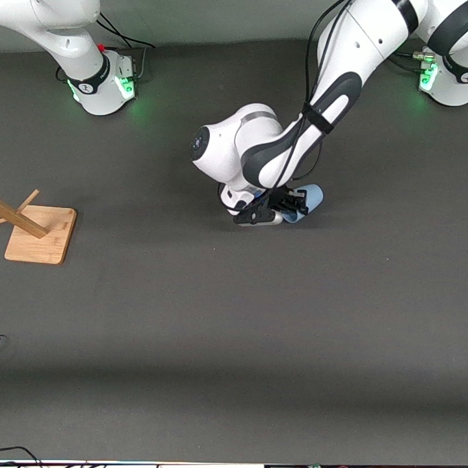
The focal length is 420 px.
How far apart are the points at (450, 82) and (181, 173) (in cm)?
78.5
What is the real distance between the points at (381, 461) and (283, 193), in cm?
62.5
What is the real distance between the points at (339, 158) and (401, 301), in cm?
42.3
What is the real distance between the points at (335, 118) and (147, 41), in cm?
90.2
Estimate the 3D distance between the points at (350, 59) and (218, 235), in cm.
58.5
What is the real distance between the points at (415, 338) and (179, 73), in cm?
102.0
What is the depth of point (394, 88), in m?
1.26
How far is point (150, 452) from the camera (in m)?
0.94
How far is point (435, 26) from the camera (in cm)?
71.2
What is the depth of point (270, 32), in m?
1.32
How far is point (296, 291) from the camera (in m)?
1.06
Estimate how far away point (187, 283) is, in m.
1.08
